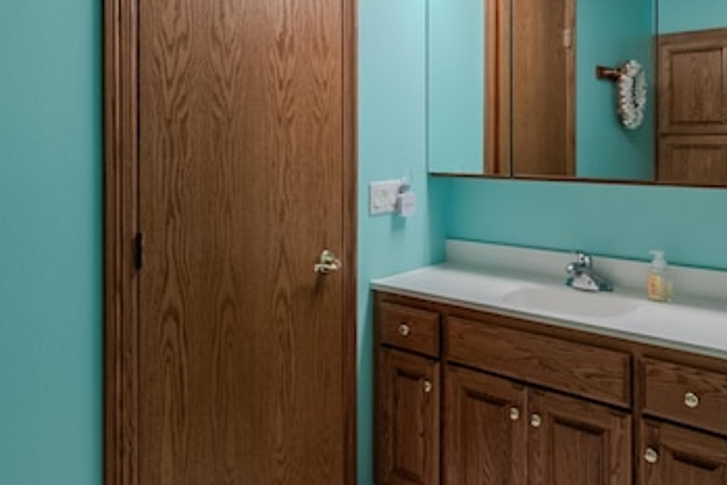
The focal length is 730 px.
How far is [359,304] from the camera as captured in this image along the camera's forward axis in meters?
2.51

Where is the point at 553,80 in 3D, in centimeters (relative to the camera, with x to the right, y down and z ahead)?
(64, -54, 246)

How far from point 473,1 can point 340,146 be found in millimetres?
751

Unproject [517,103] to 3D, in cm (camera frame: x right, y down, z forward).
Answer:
(54, -49, 257)

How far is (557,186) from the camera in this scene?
259 centimetres

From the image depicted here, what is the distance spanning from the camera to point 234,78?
2050mm

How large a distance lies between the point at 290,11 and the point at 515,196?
3.48 ft

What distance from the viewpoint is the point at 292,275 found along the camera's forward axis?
227 cm

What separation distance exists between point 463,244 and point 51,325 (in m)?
1.62

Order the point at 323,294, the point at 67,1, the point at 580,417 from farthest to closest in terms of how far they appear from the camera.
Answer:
the point at 323,294 > the point at 580,417 > the point at 67,1

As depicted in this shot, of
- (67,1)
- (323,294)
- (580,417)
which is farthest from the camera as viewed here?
(323,294)

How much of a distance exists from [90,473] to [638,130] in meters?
1.81

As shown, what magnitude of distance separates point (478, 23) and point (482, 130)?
1.22ft

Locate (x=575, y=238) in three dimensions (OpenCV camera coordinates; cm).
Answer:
(74, -1, 255)

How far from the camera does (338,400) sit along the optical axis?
8.01ft

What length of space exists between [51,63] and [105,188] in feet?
0.99

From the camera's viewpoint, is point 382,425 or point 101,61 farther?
point 382,425

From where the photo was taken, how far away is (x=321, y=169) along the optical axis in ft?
7.65

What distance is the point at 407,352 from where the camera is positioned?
2.47 m

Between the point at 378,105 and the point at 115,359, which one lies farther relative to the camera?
the point at 378,105

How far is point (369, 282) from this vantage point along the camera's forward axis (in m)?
2.56

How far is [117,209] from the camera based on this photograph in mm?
1793

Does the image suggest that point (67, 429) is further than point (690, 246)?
No
